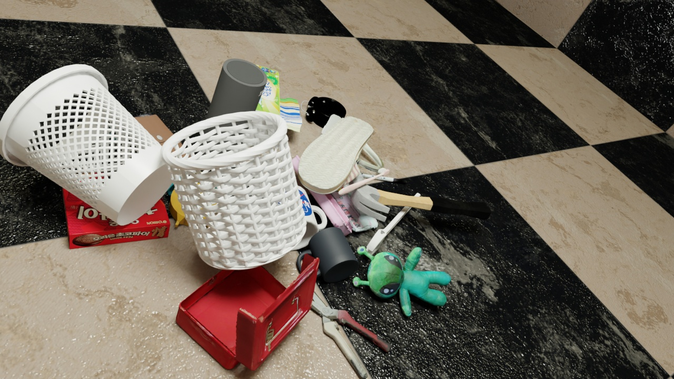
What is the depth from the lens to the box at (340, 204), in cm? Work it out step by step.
Edge pixels: (292, 160), (375, 228)
Physical size parallel to the image plane ≈ 23.2 cm
Size in the image = √((375 − 292)² + (228 − 160)²) = 107 px
Focal length ≈ 480 px
Depth = focal length × physical size / size in the image = 480 × 23.2 / 107 = 104.1 cm
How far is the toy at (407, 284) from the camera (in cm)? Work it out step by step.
Edge pixels: (352, 280), (451, 280)
Physical size parallel to the image plane ≈ 18.8 cm
Size in the image = 451 − 352 = 99 px
Depth = focal length × physical size / size in the image = 480 × 18.8 / 99 = 91.2 cm
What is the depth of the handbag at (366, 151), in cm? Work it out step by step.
Edge pixels: (327, 122), (382, 169)
Physical size parallel to the image plane ≈ 17.5 cm
Size in the image = √((382 − 327)² + (169 − 122)²) = 72 px
Depth = focal length × physical size / size in the image = 480 × 17.5 / 72 = 116.7 cm
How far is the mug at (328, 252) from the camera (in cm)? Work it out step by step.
Edge pixels: (298, 271), (349, 243)
Physical size parallel to the image plane ≈ 10.7 cm
Size in the image = √((349 − 298)² + (271 − 243)²) = 58 px
Depth = focal length × physical size / size in the image = 480 × 10.7 / 58 = 88.6 cm
